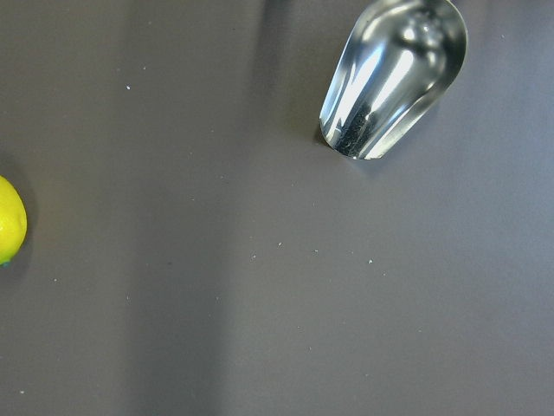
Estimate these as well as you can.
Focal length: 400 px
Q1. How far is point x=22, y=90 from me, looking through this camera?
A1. Around 14.6 inches

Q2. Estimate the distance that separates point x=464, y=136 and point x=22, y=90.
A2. Around 16.3 inches

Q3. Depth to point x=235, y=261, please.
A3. Around 14.7 inches

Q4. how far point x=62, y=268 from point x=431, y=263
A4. Around 13.6 inches

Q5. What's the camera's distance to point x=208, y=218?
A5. Around 14.7 inches

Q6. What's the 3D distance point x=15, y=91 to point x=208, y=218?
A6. Around 8.4 inches

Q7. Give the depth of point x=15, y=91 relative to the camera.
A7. Around 14.5 inches

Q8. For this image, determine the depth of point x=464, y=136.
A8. Around 14.8 inches

